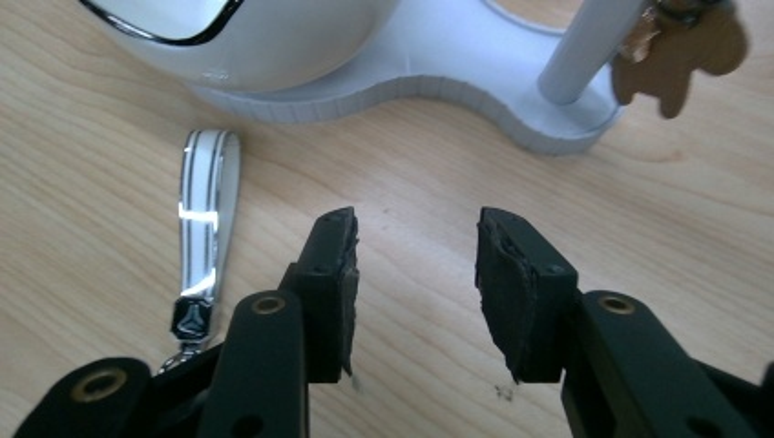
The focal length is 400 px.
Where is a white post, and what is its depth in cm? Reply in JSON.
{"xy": [605, 19], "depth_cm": 13.6}
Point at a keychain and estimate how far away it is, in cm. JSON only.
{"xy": [687, 39], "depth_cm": 13.1}
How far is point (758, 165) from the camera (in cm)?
18.3
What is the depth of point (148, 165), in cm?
18.7
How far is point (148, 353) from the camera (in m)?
0.162
